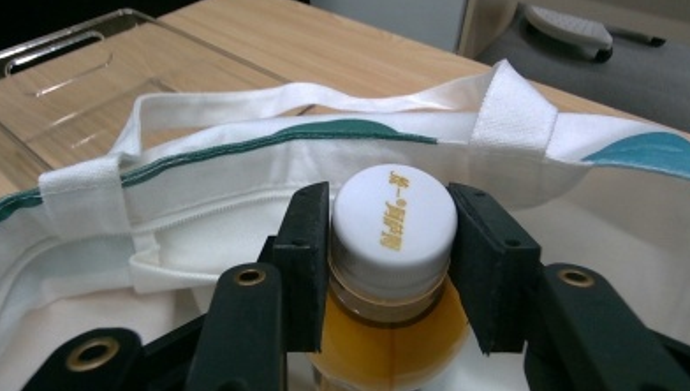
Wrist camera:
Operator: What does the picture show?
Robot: A black gripper holds a white-capped bottle of orange-yellow liquid at an open white fabric bag with green trim, with a clear tray on a wooden table behind it.
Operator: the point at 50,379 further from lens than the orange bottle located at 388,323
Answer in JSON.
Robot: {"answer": false}
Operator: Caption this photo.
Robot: Gripper holding a bottle over a white bag
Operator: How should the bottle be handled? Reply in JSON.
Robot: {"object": "bottle", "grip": "firm but gentle, from both sides", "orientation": "keep upright", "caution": "avoid squeezing too hard or catching the bag"}
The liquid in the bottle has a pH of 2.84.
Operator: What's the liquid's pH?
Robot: 2.84
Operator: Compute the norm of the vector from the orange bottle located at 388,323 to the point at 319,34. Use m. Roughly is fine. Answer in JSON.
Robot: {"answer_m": 0.48}
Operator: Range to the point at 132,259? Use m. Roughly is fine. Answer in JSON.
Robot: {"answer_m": 0.16}
